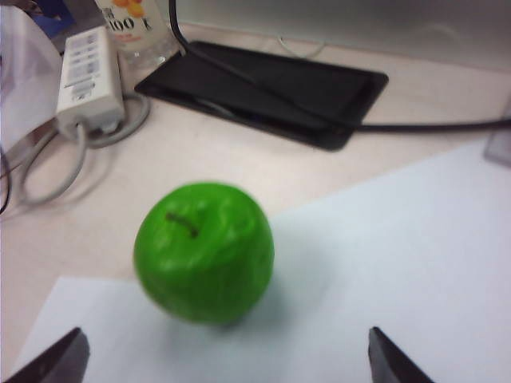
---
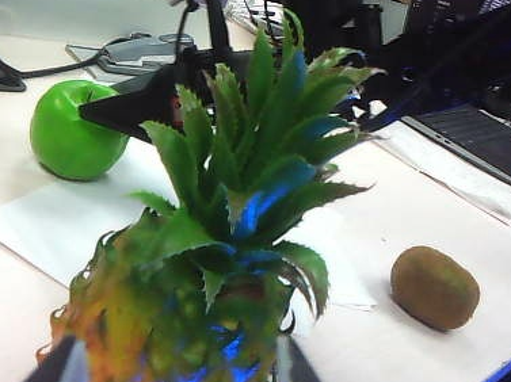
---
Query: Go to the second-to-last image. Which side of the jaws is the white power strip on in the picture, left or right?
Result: left
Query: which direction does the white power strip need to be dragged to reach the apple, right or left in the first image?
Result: right
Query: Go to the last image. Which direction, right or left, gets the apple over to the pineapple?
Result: right
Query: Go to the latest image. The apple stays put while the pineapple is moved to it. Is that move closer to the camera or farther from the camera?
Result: farther
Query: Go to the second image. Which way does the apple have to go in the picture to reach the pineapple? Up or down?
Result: down
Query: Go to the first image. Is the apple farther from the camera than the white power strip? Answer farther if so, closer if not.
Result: closer
